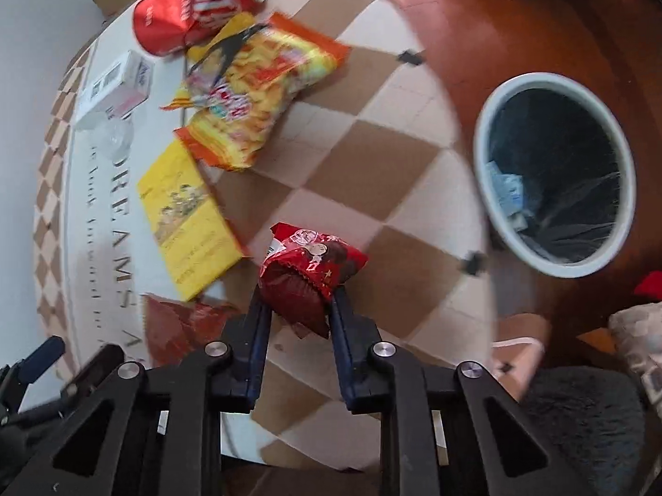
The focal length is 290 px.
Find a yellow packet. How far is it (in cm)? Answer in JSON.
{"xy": [197, 244], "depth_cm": 16.6}
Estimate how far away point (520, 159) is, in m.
0.403
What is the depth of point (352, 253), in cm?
12.5
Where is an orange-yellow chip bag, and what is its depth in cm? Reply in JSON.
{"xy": [247, 74], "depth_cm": 15.9}
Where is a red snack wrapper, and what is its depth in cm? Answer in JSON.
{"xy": [305, 264], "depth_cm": 10.8}
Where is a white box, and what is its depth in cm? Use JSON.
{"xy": [111, 95], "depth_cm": 20.9}
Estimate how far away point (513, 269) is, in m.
0.452
